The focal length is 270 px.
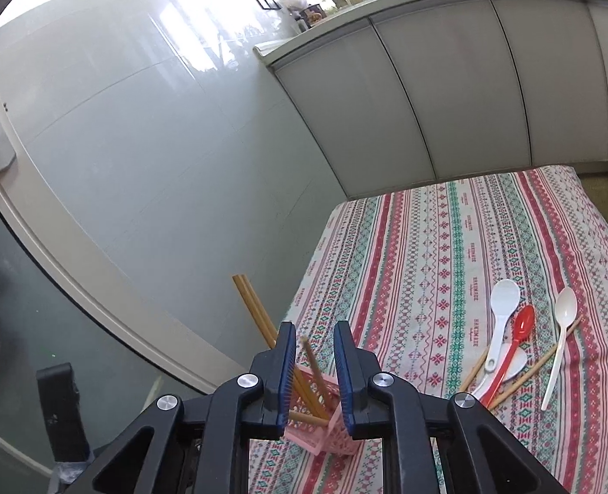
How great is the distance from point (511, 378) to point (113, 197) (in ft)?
2.21

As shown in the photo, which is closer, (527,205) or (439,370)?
(439,370)

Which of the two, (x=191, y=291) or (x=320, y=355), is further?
(x=191, y=291)

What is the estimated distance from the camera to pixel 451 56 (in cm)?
56.8

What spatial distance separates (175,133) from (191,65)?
23.2cm

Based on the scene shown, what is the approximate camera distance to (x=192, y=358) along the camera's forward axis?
0.38 m

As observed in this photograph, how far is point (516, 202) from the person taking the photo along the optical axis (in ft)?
1.21

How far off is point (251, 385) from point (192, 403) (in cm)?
2.1

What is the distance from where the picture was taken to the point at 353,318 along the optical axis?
401mm

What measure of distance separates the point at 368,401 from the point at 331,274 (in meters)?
0.43

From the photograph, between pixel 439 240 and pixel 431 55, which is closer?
pixel 439 240

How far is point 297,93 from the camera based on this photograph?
871 millimetres

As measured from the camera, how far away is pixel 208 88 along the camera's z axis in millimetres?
601

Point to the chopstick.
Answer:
(315,372)

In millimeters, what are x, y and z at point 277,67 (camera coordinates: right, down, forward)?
(-102, -651, 808)

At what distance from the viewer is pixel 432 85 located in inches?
26.34

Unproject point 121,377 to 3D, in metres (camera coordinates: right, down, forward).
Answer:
(-0.270, 0.185, 0.288)

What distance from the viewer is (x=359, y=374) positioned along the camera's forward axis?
78mm
